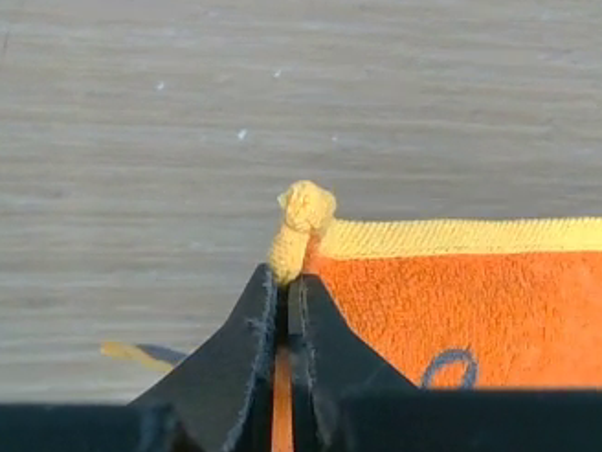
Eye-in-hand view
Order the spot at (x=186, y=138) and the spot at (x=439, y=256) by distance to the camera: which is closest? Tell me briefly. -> Looks like the spot at (x=439, y=256).
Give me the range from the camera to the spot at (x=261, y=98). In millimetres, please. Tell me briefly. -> 500 millimeters from the camera.
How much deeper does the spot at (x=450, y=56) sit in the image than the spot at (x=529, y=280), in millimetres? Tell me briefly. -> Roughly 348 millimeters farther from the camera.
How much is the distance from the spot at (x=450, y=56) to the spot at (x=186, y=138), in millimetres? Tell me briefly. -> Straight line: 209 millimeters.
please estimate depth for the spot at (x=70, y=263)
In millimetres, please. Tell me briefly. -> 455 millimeters from the camera.
